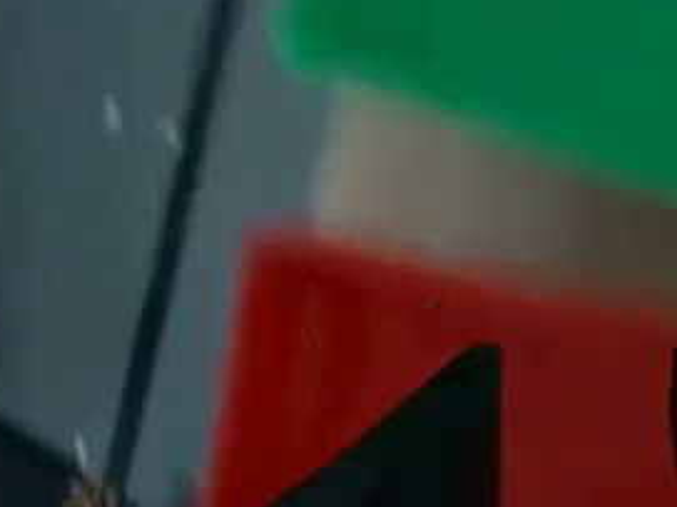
Along the viewing direction, how far away is the spot at pixel (158, 490) in metres? Leave out the unit.
Answer: 1.70
Tell me if the spot at pixel (43, 43) is nearer to the camera than 4.5 m. Write 1 for yes and 0 for no.
Answer: 1
What's the depth of the spot at pixel (23, 190) in this frame in metres? Leave out the unit.
Answer: 1.90
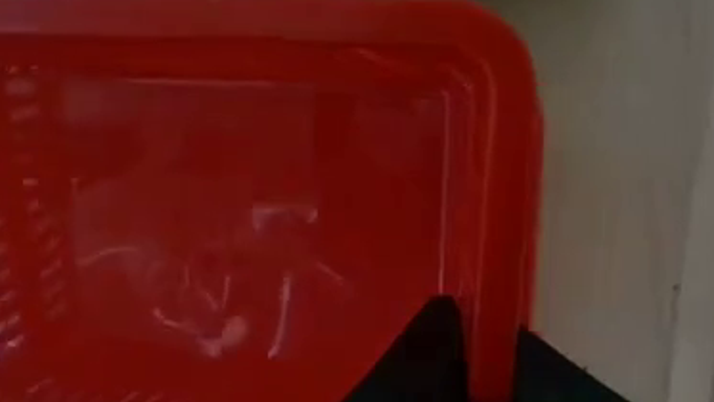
Along the viewing direction, how far away is the spot at pixel (573, 267) in metres? Leave out the unit.
Answer: 0.33
Tell me if the spot at pixel (621, 144) is nearer to the camera than 0.4 m. Write 1 for yes and 0 for no.
Answer: 1
What's the depth of the spot at pixel (678, 364) in this frame in metres? Leave out the unit.
Answer: 0.31
